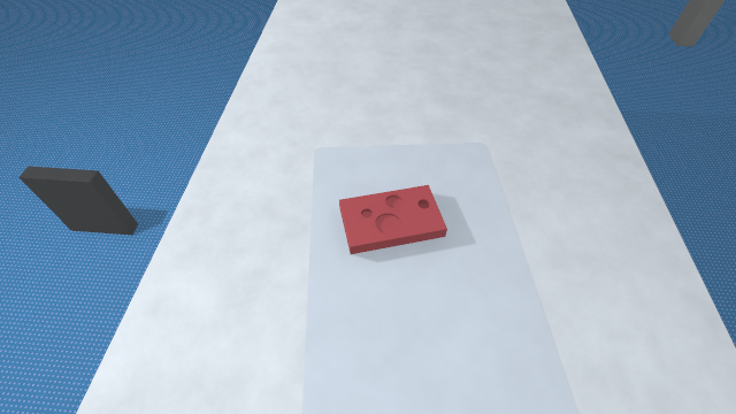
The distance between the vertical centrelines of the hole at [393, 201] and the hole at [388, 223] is 1.5 inches.
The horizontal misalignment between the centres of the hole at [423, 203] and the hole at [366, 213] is 3.1 inches.
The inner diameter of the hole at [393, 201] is 0.9 inches.
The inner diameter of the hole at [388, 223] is 1.3 inches.
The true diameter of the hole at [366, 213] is 0.6 inches.
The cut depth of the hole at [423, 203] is 0.3 inches.
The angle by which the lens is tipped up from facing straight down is 39 deg.
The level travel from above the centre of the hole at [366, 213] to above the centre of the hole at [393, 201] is 1.7 inches.
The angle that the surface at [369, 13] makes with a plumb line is 90 deg.
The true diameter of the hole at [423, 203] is 0.6 inches.
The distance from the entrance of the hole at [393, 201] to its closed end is 0.2 inches.
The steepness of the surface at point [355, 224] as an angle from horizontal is 0 deg.
